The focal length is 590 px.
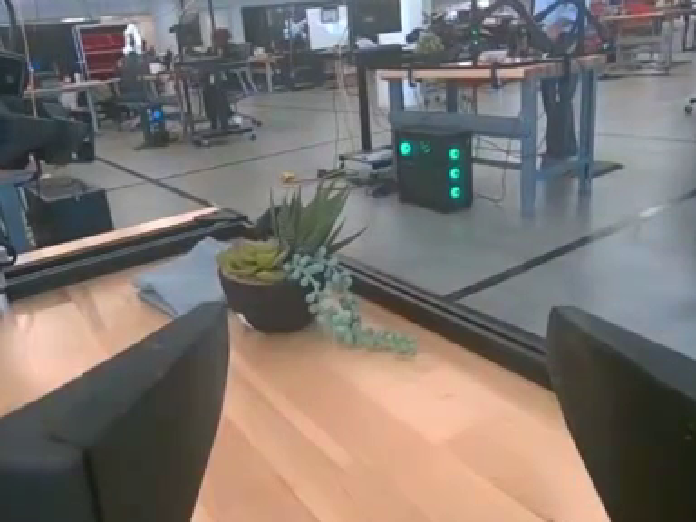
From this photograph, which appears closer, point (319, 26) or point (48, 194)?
point (48, 194)

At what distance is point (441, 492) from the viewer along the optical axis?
349mm

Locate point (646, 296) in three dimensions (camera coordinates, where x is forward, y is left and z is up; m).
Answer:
(2.497, -1.252, -0.147)

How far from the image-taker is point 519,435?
15.32 inches

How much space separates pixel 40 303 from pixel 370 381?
421 millimetres

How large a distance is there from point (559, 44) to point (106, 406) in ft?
12.567

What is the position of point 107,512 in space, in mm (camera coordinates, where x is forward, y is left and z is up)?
(69, 29, -30)

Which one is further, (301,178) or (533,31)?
(301,178)

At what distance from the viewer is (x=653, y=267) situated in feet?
9.059

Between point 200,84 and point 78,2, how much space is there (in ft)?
3.584

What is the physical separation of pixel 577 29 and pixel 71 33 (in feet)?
11.870

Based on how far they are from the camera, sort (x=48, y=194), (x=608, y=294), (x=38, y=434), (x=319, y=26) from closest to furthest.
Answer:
1. (x=38, y=434)
2. (x=48, y=194)
3. (x=608, y=294)
4. (x=319, y=26)

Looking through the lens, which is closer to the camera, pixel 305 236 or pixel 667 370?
pixel 667 370

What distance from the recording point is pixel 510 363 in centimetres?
46.2

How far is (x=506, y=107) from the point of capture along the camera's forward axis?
3.734 m

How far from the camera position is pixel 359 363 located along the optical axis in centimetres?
49.2

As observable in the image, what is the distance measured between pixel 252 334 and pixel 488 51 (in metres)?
3.443

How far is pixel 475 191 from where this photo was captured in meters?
4.022

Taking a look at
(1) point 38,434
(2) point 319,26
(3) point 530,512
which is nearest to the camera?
(1) point 38,434

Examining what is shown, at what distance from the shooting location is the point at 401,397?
1.447 ft

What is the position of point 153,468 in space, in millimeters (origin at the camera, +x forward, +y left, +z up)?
(82, 28, -29)

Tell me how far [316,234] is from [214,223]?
349mm

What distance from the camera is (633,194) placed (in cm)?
368.8
